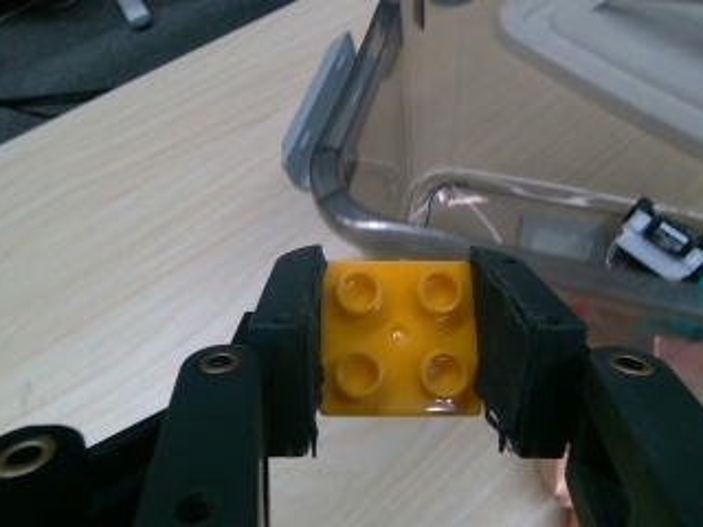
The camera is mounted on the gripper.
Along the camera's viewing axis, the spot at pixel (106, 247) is 13 inches out.
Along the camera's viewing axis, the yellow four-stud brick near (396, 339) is 4 inches out.
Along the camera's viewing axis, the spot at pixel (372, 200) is 10 inches out.
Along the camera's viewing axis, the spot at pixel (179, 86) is 16 inches out.
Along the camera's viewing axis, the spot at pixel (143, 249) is 13 inches out.
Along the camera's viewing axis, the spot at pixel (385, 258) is 6 inches out.
